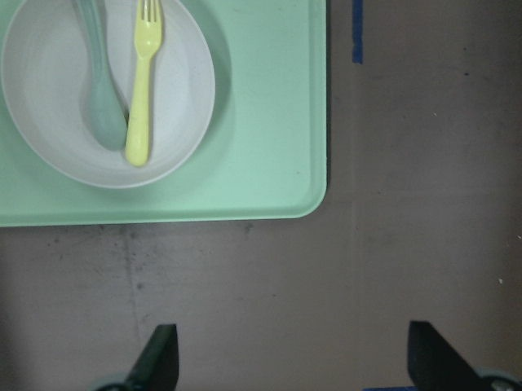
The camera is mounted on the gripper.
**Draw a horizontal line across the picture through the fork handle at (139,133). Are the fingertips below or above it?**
Below

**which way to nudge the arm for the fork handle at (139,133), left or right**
Left

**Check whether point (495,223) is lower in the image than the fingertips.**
No

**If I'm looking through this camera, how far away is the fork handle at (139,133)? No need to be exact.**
0.37 m

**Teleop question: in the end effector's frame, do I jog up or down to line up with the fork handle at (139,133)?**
Up

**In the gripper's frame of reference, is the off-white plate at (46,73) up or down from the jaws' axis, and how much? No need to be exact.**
Up 0.15 m

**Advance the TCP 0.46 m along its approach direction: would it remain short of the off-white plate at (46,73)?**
No

